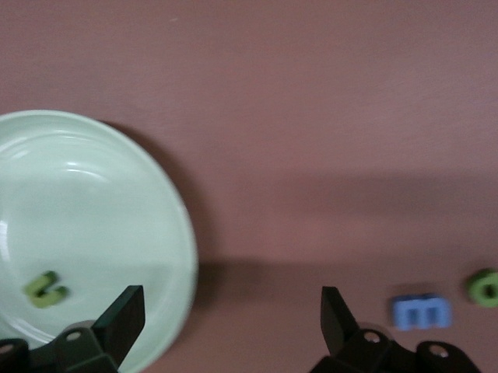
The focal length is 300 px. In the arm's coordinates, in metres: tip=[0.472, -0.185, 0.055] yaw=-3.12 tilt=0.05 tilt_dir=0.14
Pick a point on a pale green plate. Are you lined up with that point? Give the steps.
Pale green plate: pixel (92, 213)
Spot straight below the gripper: (241, 264)
Error right in the image: about -0.110 m
Error up in the image: about 0.041 m
Image right, in the arm's axes = (cos(yaw), sin(yaw)) = (cos(-3.12), sin(-3.12)) = (-1.000, -0.022)
Image up, in the arm's axes = (-sin(yaw), cos(yaw)) = (0.022, -1.000)
Move = error right * image right + error up * image up = -0.110 * (-1.000, -0.022) + 0.041 * (0.022, -1.000) = (0.111, -0.039) m
Goal = tip + move = (0.472, -0.185) + (0.111, -0.039) = (0.583, -0.224) m
Length of the move = sqrt(0.111^2 + (-0.039)^2) = 0.118 m
Lined up (within 0.02 m)? 0.118 >= 0.02, so no
